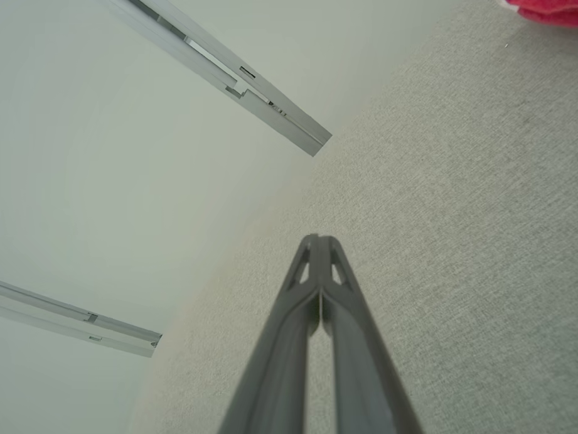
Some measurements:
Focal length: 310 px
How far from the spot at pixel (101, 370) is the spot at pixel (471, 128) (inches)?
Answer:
I get 49.2 inches.
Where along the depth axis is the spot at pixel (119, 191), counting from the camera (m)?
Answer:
The camera is 0.823 meters from the spot at pixel (119, 191).
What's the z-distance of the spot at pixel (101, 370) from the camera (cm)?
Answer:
The camera is 103.6 centimeters from the spot at pixel (101, 370).
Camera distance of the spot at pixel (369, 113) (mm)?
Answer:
Its depth is about 371 millimeters.
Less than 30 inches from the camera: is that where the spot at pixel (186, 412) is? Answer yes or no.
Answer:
Yes
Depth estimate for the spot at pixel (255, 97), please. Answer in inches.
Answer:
Estimated at 27.1 inches.
